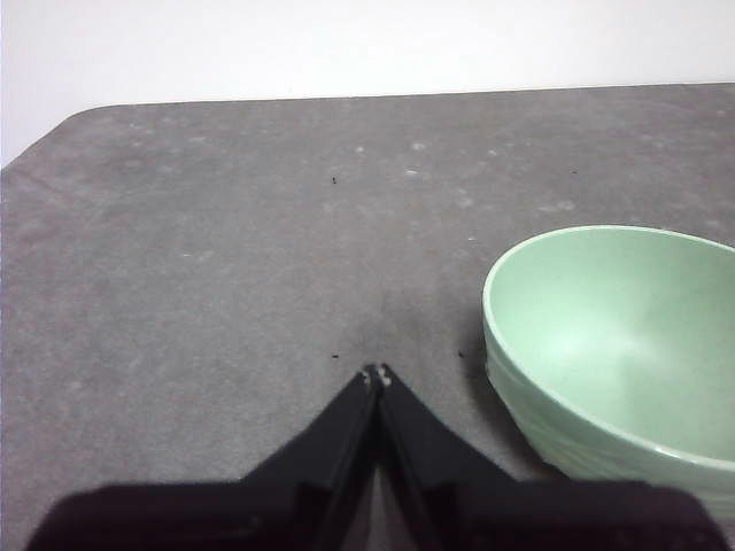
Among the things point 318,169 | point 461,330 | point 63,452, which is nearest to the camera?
point 63,452

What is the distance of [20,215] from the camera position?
0.462 m

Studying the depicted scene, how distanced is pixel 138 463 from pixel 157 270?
172 millimetres

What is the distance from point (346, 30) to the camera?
0.715 metres

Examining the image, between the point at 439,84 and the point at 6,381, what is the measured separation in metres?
0.655

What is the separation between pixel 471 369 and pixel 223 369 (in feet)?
0.469

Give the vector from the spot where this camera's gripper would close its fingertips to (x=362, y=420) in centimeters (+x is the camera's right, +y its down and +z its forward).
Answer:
(-0.3, 0.1, -3.1)

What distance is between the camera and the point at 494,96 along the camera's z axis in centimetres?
74.5

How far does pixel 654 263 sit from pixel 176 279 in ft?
1.011

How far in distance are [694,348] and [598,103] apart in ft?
1.746

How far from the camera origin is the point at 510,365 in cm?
20.0

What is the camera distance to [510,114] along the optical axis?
0.683 meters

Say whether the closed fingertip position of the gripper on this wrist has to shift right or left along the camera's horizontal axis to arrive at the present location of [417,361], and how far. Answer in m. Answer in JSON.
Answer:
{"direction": "right", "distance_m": 0.024}

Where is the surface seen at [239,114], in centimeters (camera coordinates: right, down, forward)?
(-18.4, -21.8, 70.4)

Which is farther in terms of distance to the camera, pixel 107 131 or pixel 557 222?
pixel 107 131

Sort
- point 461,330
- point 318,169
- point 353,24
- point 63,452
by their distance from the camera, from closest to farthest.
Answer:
point 63,452 < point 461,330 < point 318,169 < point 353,24

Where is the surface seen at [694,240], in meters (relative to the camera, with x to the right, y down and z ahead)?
(0.163, -0.018, 0.269)

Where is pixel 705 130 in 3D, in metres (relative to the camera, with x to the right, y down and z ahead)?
(0.386, -0.172, 0.614)

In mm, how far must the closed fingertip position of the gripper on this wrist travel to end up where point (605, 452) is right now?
95

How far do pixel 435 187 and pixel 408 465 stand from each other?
1.430 feet

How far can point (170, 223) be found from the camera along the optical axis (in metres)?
0.447

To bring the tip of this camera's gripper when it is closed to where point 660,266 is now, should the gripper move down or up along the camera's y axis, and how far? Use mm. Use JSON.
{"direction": "up", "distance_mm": 32}

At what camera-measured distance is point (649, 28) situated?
0.745 meters

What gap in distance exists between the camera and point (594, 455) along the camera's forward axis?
0.596 ft

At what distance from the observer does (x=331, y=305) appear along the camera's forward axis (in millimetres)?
349

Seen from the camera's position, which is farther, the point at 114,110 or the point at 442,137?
the point at 114,110

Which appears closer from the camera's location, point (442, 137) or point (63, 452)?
point (63, 452)
